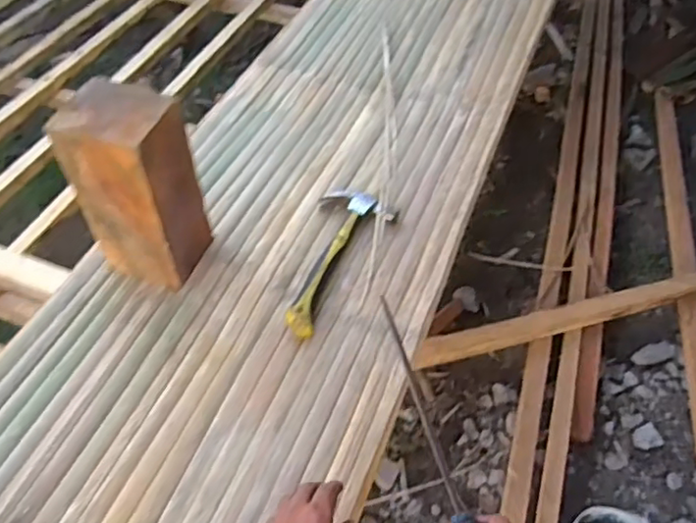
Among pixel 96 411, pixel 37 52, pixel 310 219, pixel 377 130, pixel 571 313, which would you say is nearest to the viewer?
pixel 96 411

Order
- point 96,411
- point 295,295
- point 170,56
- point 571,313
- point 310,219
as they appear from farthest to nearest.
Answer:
point 170,56
point 571,313
point 310,219
point 295,295
point 96,411

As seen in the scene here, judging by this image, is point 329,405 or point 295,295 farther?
point 295,295

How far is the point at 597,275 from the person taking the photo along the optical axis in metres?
1.872

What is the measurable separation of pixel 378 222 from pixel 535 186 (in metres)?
1.495

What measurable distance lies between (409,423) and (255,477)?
3.256 feet

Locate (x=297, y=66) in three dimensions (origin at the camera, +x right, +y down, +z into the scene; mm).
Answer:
(-98, -381, 1207)

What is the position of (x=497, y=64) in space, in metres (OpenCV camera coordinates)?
(0.292, -0.386, 1.213)

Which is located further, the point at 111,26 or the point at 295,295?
the point at 111,26

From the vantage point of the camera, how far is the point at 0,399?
729 mm

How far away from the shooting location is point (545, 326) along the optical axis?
171.8cm

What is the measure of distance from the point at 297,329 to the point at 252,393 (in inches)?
3.87

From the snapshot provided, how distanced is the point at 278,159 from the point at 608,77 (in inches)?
81.09

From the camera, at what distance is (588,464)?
1542 millimetres

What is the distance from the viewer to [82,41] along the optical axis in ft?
7.445

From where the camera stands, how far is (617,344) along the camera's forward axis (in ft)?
5.849

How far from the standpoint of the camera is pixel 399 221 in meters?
0.922

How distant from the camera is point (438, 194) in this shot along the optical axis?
37.67 inches

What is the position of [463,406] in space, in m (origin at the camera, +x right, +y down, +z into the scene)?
(0.316, 0.396, 1.667)

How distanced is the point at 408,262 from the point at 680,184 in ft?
5.667

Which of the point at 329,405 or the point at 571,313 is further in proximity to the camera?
the point at 571,313

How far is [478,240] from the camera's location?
2.104 meters

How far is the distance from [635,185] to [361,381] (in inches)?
73.19
